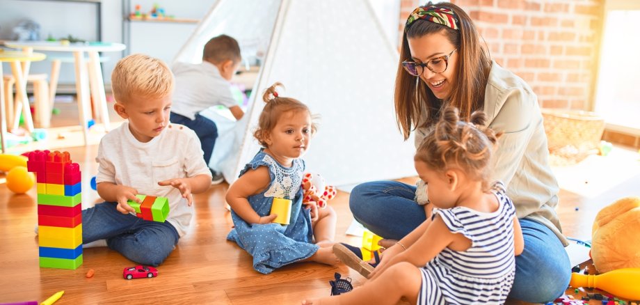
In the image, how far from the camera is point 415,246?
4.13ft

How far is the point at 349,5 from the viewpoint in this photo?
2.49 meters

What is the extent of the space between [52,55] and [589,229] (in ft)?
10.8

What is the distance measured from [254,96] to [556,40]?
7.16 ft

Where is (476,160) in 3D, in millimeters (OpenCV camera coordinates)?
(304, 16, 1205)

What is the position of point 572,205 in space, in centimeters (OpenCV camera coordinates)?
(98, 20, 241)

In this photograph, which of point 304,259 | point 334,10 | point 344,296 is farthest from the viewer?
point 334,10

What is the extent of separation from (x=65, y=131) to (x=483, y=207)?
2.82 meters

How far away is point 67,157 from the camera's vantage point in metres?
1.56

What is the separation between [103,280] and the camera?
1546 millimetres

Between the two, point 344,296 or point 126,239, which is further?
point 126,239

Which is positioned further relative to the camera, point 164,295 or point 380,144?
point 380,144

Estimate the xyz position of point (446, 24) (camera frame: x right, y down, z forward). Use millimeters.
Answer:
(297, -300, 1444)

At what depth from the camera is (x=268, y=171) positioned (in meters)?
1.75

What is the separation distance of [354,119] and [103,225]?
3.84 ft

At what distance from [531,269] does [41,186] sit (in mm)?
1211

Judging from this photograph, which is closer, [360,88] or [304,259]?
[304,259]

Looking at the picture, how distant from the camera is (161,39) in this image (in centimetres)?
538

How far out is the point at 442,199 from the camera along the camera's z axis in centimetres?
126

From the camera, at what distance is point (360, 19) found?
2.52 m

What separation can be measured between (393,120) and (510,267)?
1389 millimetres

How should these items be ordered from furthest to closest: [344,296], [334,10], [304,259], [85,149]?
[85,149]
[334,10]
[304,259]
[344,296]

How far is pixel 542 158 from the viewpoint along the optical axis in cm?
157
